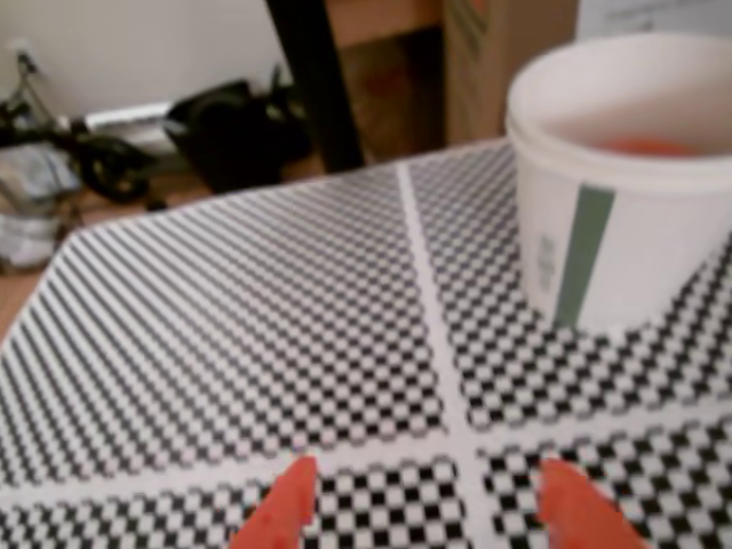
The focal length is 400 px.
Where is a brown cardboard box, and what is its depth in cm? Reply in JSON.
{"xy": [502, 63], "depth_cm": 38.9}
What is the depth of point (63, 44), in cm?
125.9
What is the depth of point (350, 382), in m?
0.19
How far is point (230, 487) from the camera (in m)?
0.17
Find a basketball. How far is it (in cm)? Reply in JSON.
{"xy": [641, 146], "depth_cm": 15.6}
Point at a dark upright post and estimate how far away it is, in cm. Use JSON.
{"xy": [313, 86], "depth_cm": 25.4}
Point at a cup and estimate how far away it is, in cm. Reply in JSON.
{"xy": [622, 217], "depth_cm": 12.4}
